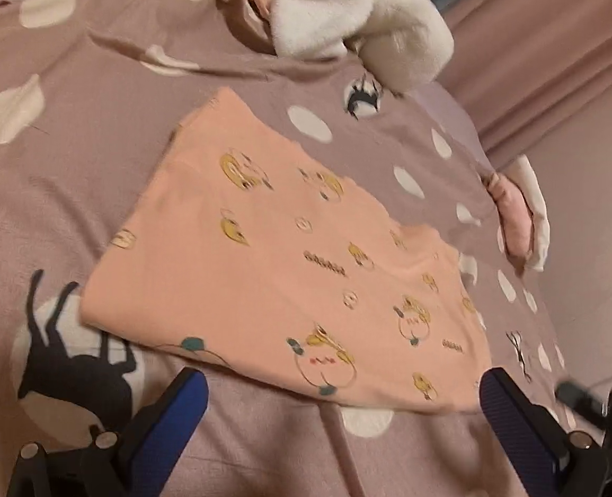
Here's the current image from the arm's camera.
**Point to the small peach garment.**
(288, 271)

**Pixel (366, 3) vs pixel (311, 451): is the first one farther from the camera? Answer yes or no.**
Yes.

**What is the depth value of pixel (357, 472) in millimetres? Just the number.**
150

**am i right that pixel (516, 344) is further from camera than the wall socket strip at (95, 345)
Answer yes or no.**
No wall socket strip in this image.

